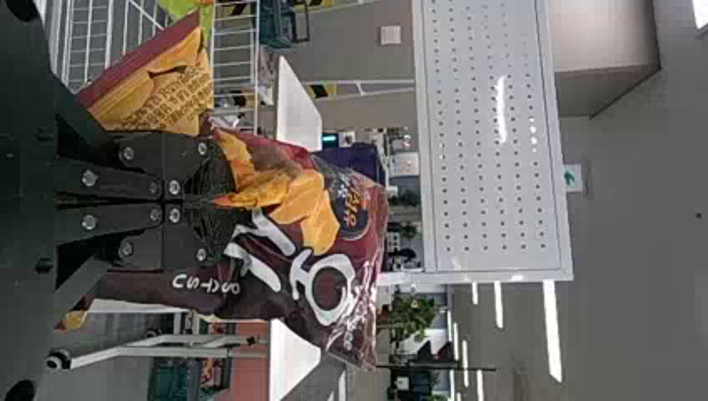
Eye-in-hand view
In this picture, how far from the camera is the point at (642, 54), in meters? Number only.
2.063
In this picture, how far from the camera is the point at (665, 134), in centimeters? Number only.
203.2
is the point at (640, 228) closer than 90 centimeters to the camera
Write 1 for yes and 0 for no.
0
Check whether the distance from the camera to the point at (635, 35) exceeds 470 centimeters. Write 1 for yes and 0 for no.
0
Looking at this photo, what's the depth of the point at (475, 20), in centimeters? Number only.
53.5
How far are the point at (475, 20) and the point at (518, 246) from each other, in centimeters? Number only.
33.5
